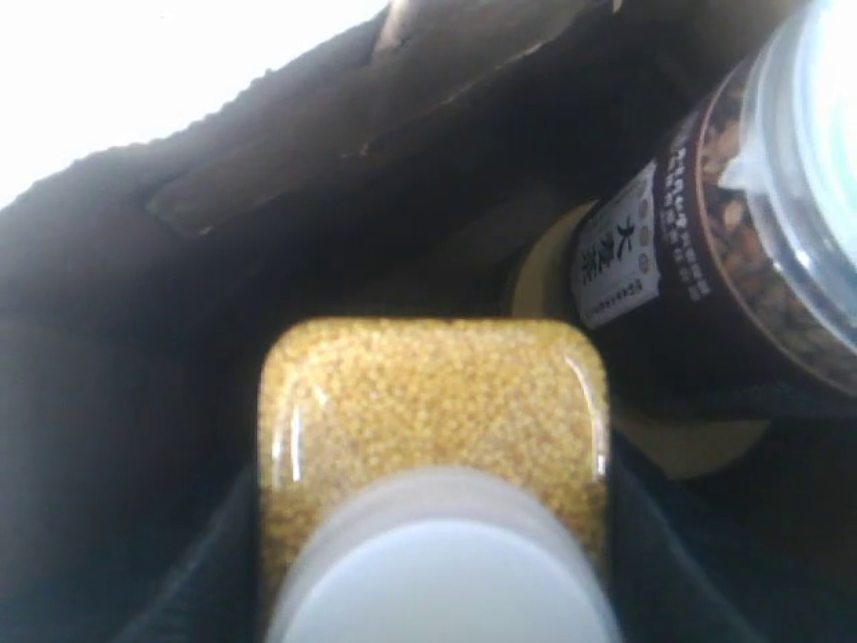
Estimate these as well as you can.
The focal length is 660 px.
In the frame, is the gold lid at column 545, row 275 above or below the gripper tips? Above
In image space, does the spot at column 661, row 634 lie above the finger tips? No
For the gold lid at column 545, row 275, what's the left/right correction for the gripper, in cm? Right by 3.5 cm
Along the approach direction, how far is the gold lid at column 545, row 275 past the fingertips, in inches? 3.6 in
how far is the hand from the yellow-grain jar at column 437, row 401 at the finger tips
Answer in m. 0.031 m
